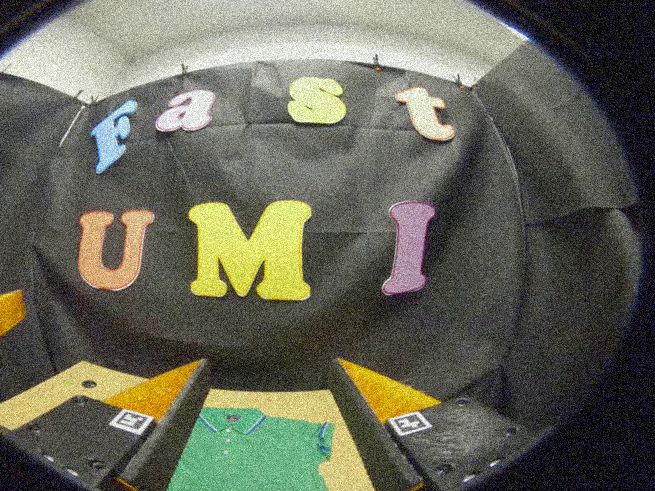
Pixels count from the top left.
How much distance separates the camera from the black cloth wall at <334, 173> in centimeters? 74.0 centimetres.
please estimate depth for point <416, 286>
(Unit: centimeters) 73.6 centimetres.
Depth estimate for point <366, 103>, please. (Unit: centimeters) 81.8 centimetres.
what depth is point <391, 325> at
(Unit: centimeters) 73.5 centimetres.
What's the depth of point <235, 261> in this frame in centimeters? 64.9 centimetres.
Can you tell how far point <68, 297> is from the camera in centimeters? 48.9 centimetres.
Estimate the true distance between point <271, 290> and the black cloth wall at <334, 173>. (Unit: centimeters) 44.2 centimetres.
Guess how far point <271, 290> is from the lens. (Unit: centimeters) 66.2 centimetres.
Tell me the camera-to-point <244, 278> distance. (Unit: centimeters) 65.0 centimetres.
